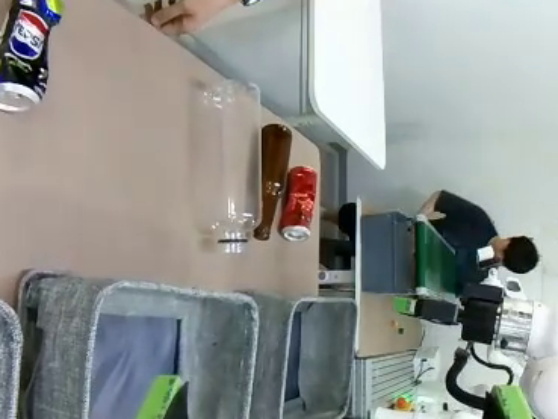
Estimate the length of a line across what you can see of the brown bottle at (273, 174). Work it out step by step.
Physical size ≈ 18.9 cm
Endpoints: (269, 234), (277, 124)
Apparent size = √((277 - 269)² + (234 - 124)²) = 110 px
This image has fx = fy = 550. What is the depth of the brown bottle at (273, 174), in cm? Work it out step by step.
Depth = focal length × physical size / apparent size = 550 × 18.9 / 110 = 94.5 cm
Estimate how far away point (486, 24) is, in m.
2.130
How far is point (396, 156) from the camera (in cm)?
358.0
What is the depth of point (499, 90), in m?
2.681
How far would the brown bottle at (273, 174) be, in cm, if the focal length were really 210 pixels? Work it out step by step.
Depth = focal length × physical size / apparent size = 210 × 18.9 / 110 = 36.1 cm
